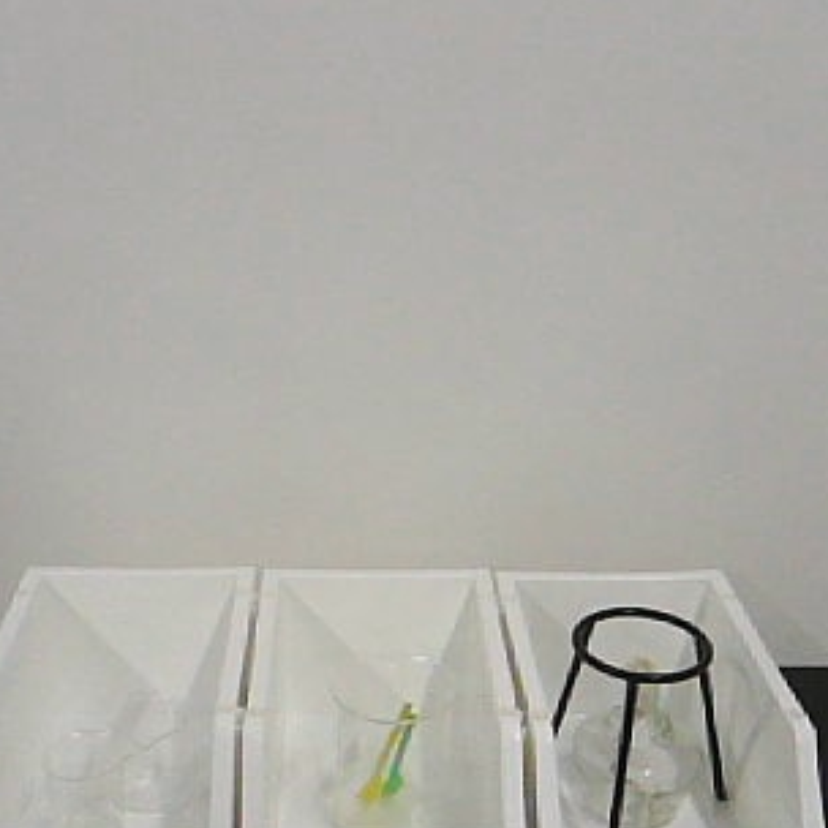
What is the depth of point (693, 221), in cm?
87.0
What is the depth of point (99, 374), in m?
0.906
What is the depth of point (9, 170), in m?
0.853
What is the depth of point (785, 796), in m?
0.755
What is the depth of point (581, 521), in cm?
95.3
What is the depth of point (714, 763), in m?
0.857
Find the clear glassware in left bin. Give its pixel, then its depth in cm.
(96, 777), 85.6 cm
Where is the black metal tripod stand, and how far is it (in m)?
(581, 641), 0.899 m
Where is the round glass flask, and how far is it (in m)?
(655, 796), 0.838 m
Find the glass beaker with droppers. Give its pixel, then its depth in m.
(382, 717), 0.922 m
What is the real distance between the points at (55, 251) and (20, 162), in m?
0.060
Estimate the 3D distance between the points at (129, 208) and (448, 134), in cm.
20.9
